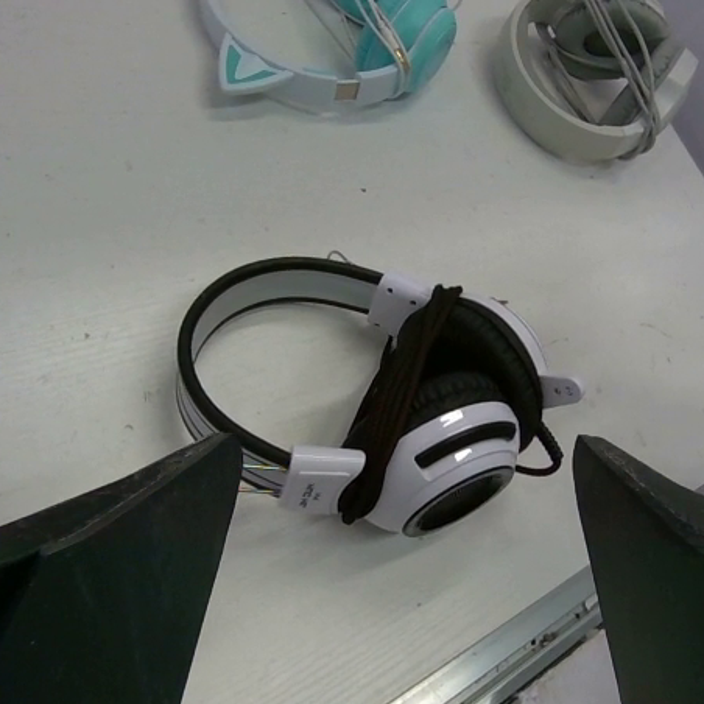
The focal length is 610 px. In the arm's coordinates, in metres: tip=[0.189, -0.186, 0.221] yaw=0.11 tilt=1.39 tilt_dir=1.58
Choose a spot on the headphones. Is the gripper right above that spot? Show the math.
Headphones: pixel (460, 393)
Where the gripper would land: (223, 578)
Gap right in the image ≈ 0.081 m
Gap up in the image ≈ 0.080 m
Image right, in the arm's axes = (cos(yaw), sin(yaw)) = (cos(0.11), sin(0.11)) = (0.994, 0.110)
Image up, in the arm's axes = (-sin(yaw), cos(yaw)) = (-0.110, 0.994)
Move = gap right × image right + gap up × image up = 0.081 × (0.994, 0.110) + 0.080 × (-0.110, 0.994) = (0.072, 0.088) m
New position = tip + move = (0.189, -0.186) + (0.072, 0.088) = (0.261, -0.098) m
Distance to move = √(0.072² + 0.088²) = 0.114 m
Lined up (within 0.02 m)? 0.114 ≥ 0.02, so no
